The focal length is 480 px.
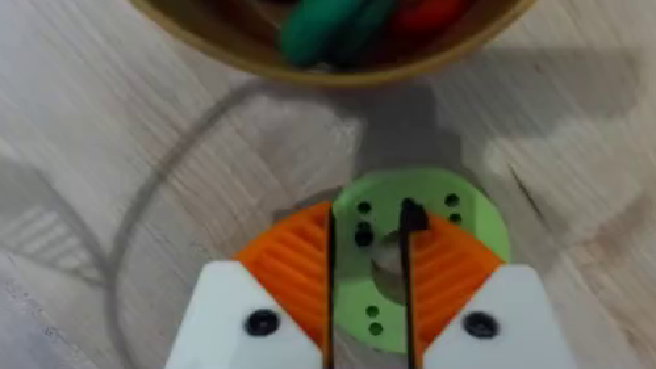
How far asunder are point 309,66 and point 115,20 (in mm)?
125

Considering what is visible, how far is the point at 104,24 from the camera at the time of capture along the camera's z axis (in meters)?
0.219

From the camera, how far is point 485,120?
21.5 cm

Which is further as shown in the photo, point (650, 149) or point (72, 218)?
point (72, 218)

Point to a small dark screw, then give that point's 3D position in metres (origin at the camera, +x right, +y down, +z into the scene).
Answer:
(410, 217), at (0.032, 0.013, 0.181)

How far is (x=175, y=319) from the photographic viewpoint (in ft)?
0.803

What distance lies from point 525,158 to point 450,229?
0.219ft

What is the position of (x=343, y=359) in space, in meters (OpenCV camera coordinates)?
(0.008, 0.089, 0.243)

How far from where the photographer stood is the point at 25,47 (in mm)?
224

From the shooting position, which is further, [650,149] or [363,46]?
[650,149]

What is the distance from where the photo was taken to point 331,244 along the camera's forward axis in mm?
182

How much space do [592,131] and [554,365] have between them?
5.22 inches

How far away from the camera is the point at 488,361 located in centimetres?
12.2

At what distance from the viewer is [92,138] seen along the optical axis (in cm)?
22.9

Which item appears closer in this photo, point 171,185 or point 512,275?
point 512,275

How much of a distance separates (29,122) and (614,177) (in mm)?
271

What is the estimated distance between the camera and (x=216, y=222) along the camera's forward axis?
233mm

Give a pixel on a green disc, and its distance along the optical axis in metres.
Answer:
(469, 214), 0.210 metres

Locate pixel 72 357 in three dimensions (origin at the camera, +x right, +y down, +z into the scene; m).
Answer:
(-0.130, 0.089, 0.253)
